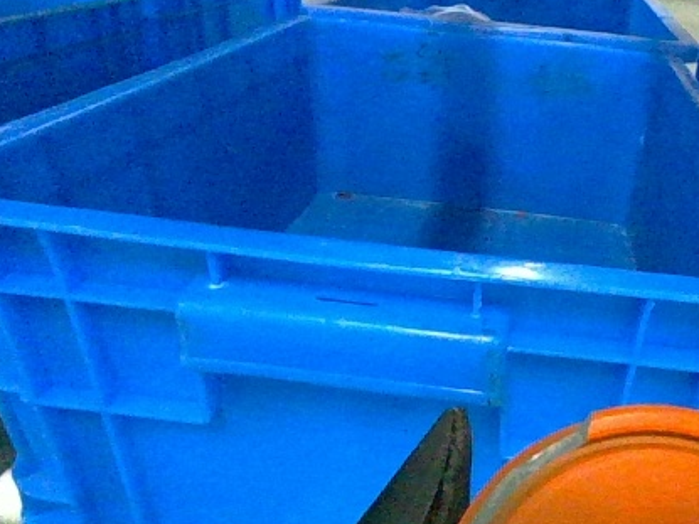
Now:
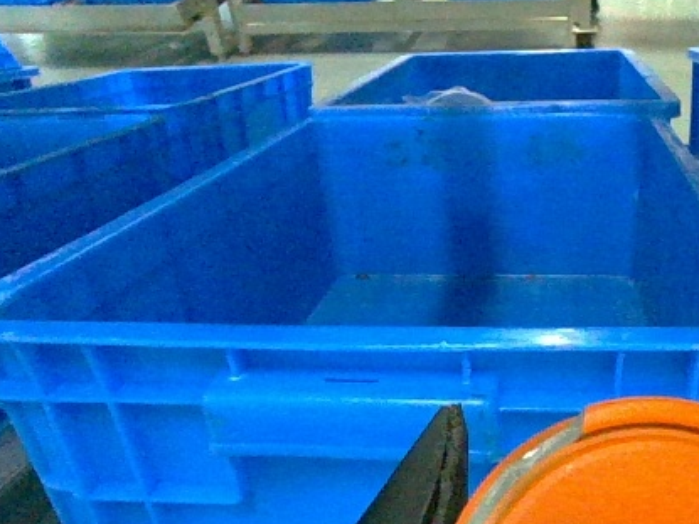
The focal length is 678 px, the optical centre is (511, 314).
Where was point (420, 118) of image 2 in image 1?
[422, 31]
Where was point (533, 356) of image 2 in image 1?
[552, 294]
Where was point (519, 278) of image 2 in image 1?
[509, 215]
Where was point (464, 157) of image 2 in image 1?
[465, 78]
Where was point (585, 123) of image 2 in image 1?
[597, 57]
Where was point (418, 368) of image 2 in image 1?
[423, 294]
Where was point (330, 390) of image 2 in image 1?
[323, 309]
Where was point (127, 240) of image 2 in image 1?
[94, 120]
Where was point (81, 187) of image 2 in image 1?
[42, 61]
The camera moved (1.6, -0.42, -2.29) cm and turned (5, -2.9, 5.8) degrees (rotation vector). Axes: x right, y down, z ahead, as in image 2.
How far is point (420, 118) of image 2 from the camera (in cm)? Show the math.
Same point in image 1: (422, 31)
Lens distortion: small
With the camera's turn undone = (422, 31) rotated by (-5, 2.9, -5.8) degrees = (435, 108)
Shift in x = 435 - 420 = 15 px
Pixels from centre = 435 - 511 = -76 px
Depth = (focal length · move right - pixels from centre · move ahead) / shift = (678 · 1.6 - (-76) · (-2.29)) / 15 = (1084.8 - 174.04) / 15 = 910.76 / 15 = 60.7 cm
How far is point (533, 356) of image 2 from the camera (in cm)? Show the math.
Same point in image 1: (552, 294)
Lens distortion: small
With the camera's turn undone = (552, 294) rotated by (-5, 2.9, -5.8) degrees = (587, 347)
Shift in x = 587 - 533 = 54 px
Pixels from centre = 587 - 511 = 76 px
Depth = (focal length · move right - pixels from centre · move ahead) / shift = (678 · 1.6 - 76 · (-2.29)) / 54 = (1084.8 - (-174.04)) / 54 = 1258.84 / 54 = 23.3 cm
